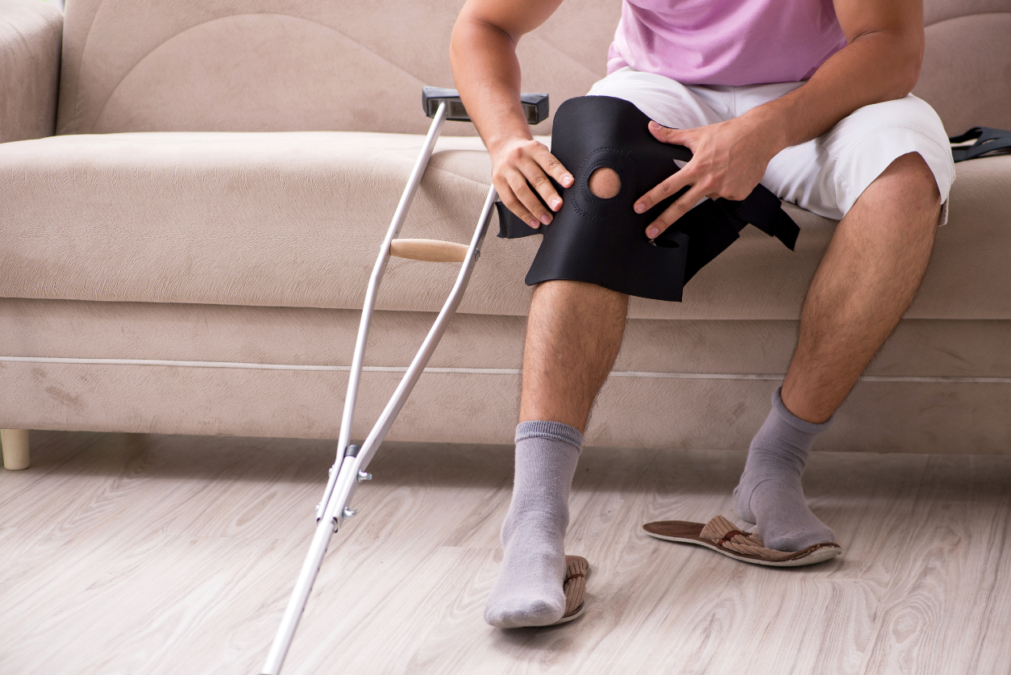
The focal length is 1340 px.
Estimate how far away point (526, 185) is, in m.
1.49
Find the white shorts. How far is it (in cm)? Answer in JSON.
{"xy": [806, 162], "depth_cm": 162.2}
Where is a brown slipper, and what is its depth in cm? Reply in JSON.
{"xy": [737, 543], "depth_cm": 157.5}
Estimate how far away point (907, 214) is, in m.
1.51
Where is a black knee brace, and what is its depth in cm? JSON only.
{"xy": [615, 221], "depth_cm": 144.2}
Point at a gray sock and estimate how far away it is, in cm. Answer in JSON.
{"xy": [534, 527], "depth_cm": 143.0}
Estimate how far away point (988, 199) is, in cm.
164.2
